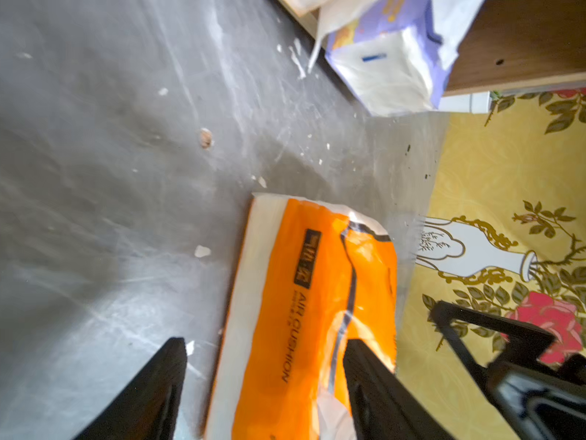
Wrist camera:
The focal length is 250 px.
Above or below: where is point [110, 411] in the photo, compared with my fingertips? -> Below.
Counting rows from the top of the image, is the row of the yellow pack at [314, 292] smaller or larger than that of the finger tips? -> Smaller.
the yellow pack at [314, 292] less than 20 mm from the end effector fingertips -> No.
